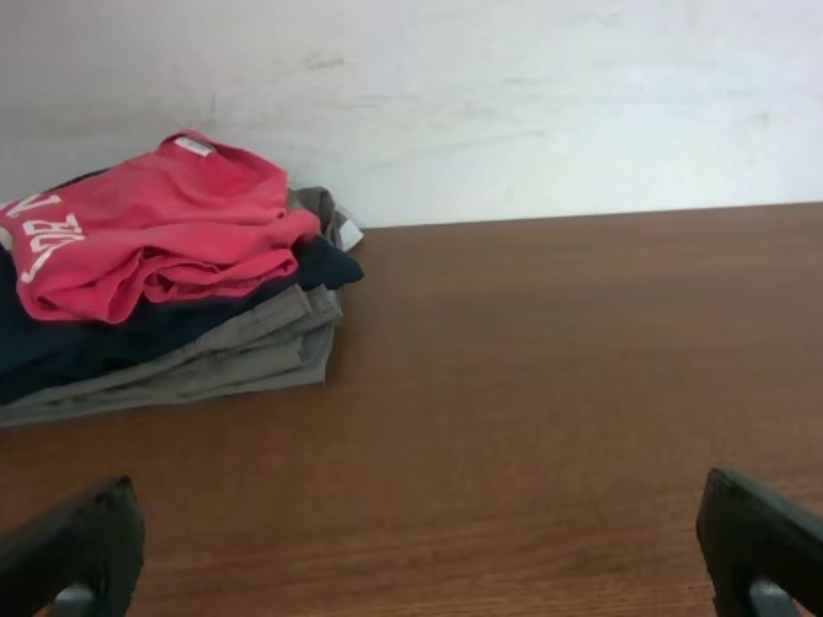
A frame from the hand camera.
### Along the gripper's pointing direction, how far is the fingertip plane from the red fabric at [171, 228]? Use a full sentence.
The along-axis distance from the fingertips to the red fabric works out to 11.8 inches.

### Right or left: which way to slide the gripper toward the red fabric? Use a full sentence.
From the hand's current position, the red fabric is to the left.

